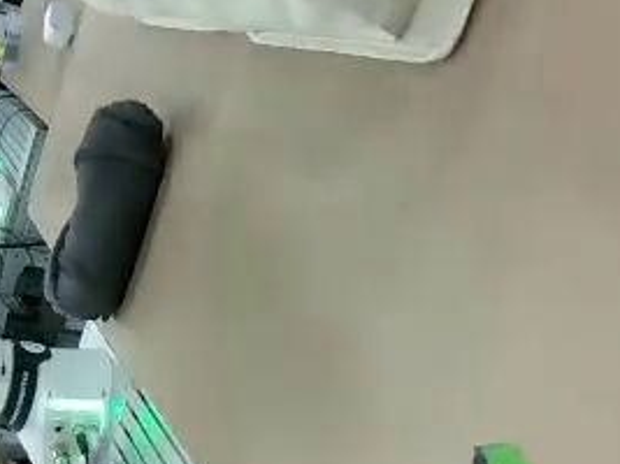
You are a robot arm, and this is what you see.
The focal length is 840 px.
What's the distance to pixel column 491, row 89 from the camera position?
Approximately 433 mm.
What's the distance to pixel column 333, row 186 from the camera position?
Approximately 541 mm.
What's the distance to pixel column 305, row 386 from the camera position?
Approximately 514 mm.
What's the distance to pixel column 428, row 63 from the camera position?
Approximately 484 mm.
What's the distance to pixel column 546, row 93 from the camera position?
Approximately 398 mm.
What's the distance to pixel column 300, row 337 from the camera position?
Approximately 531 mm.
